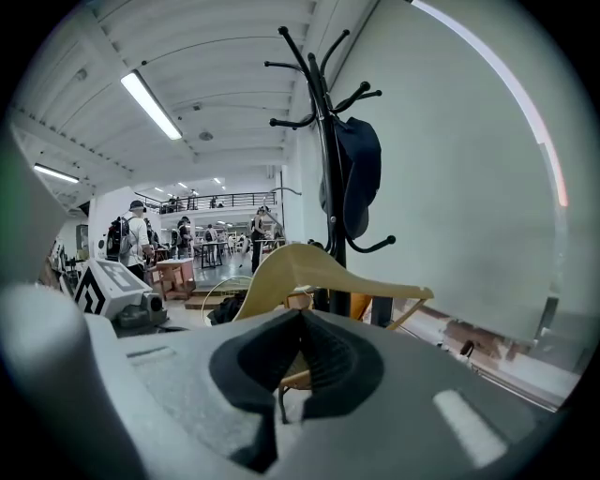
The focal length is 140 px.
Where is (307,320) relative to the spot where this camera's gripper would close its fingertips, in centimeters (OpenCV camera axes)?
(1.2, 0.6, -1.2)

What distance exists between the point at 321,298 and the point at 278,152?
3080mm

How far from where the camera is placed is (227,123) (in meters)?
1.739

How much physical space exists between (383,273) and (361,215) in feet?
1.992

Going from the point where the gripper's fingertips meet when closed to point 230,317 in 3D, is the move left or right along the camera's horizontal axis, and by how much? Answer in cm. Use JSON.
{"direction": "left", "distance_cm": 50.8}

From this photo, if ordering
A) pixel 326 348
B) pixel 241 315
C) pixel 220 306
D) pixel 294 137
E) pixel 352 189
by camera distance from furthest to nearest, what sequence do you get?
pixel 294 137 → pixel 220 306 → pixel 352 189 → pixel 241 315 → pixel 326 348

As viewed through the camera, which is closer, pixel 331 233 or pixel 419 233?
pixel 331 233

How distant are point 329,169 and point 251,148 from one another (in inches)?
121.12

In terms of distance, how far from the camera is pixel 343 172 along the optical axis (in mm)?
272

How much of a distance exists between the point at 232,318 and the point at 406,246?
1.171 m

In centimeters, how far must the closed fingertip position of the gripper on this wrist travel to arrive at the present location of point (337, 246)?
19.2

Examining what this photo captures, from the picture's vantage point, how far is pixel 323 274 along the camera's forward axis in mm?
150

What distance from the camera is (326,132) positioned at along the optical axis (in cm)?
27.5

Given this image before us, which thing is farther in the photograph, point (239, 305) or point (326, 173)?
point (239, 305)

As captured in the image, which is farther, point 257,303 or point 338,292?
point 338,292

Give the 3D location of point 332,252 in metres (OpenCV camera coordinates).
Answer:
(0.063, 0.030, 0.282)

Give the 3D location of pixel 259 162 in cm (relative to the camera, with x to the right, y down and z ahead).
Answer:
(-87.2, -156.7, 267.8)

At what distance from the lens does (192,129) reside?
5.405 feet

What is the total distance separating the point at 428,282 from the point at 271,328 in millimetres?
654

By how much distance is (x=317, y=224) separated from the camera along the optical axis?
173.2 centimetres

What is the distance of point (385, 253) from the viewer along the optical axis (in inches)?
27.11

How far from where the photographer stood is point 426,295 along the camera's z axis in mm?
178

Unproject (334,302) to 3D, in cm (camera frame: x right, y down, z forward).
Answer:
(7.3, 14.2, 29.3)

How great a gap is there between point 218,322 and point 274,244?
2293 mm

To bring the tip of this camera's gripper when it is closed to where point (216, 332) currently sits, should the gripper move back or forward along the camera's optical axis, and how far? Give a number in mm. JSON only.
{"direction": "back", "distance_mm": 48}

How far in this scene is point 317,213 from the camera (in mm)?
1730

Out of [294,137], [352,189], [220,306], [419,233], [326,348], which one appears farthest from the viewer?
[294,137]
